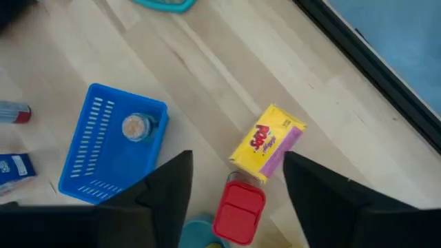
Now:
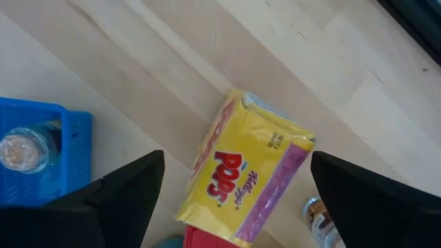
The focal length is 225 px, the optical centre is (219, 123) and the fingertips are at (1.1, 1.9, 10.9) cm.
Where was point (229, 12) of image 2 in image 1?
[266, 67]
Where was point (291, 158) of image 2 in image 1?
[293, 133]
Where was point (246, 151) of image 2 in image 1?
[272, 125]
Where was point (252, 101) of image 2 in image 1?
[277, 105]
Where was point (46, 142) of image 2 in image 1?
[148, 124]
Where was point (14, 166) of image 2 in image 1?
[128, 134]
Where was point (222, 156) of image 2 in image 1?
[259, 127]
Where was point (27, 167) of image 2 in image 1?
[135, 136]
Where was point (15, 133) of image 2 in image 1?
[135, 115]
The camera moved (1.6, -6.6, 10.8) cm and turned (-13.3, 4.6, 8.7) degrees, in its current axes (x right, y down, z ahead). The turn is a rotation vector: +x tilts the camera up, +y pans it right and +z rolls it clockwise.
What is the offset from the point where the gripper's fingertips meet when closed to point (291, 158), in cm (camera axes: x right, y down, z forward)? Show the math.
In image 1: (293, 133)
Lens distortion: small
Corrected for the turn = (293, 133) rotated by (13.3, -4.6, -8.7) degrees = (272, 71)
Shift in y = 71 − 158 = -87 px
Pixels from centre = 71 − 123 = -52 px
Depth = (focal length × move down − pixels from centre × move ahead) ÷ shift = (225 × (-6.6) − (-52) × 10.8) ÷ (-87) = (-1485 − (-561.6)) ÷ (-87) = -923.4 ÷ (-87) = 10.6 cm
Right of the camera = (x − centre x) × depth ÷ focal length = (291 − 219) × 10.6 ÷ 225 = 3.4 cm
Down from the camera = (y − centre y) × depth ÷ focal length = (158 − 123) × 10.6 ÷ 225 = 1.6 cm
Offset = (right, down, depth) − fingertips = (3.4, 1.6, 10.6) − (1.1, 1.9, 10.9) = (2.3, -0.3, -0.3) cm
Between the fingers? maybe
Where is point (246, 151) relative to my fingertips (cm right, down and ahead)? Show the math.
In image 1: (272, 125)
Lens distortion: small
Corrected for the turn = (272, 125) rotated by (13.3, -4.6, -8.7) degrees = (250, 66)
Shift in y = 66 − 151 = -85 px
Pixels from centre = 66 − 123 = -57 px
Depth = (focal length × move down − pixels from centre × move ahead) ÷ shift = (225 × (-6.6) − (-57) × 10.8) ÷ (-85) = (-1485 − (-615.6)) ÷ (-85) = -869.4 ÷ (-85) = 10.2 cm
Right of the camera = (x − centre x) × depth ÷ focal length = (246 − 219) × 10.2 ÷ 225 = 1.2 cm
Down from the camera = (y − centre y) × depth ÷ focal length = (151 − 123) × 10.2 ÷ 225 = 1.3 cm
Offset = (right, down, depth) − fingertips = (1.2, 1.3, 10.2) − (1.1, 1.9, 10.9) = (0.1, -0.6, -0.7) cm
Between the fingers? yes
